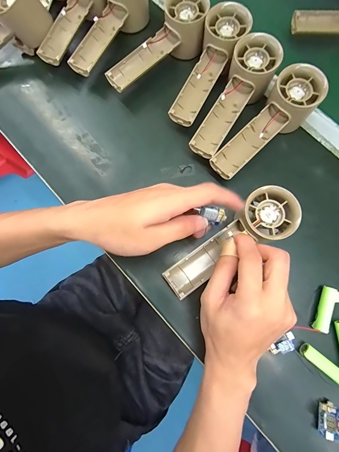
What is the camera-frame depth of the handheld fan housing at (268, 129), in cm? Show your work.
Edges: (318, 68), (220, 175)
True size across the line of sight: about 17.6 cm
Size in pixels = sqrt((318 - 220)^2 + (175 - 68)^2) = 145 px
Focal length: about 240 px
Distance from the camera = focal length * true size / size in pixels = 240 * 17.6 / 145 = 29.1 cm
